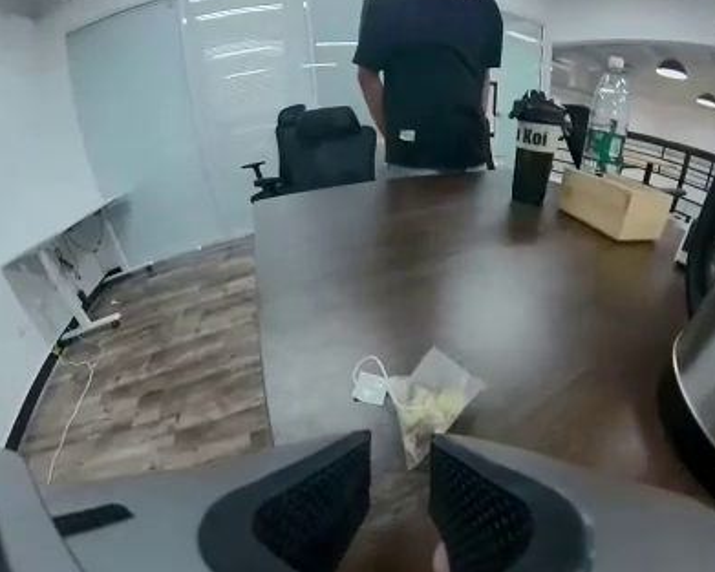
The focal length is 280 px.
Any idea how far the surface at (245, 205) is from the tea bag at (430, 393)? Best guess: 304.5 centimeters.
What is the distance between the camera and the surface at (214, 254)? 265.8 centimeters or so.
State how much farther from the camera the surface at (245, 205) is than the surface at (448, 214). 235.3 centimeters behind.
Can you tell how far the tea bag at (430, 393) is from the camera? About 14.7 centimeters.
please estimate depth for the surface at (459, 391) It's 14.2 centimeters away.
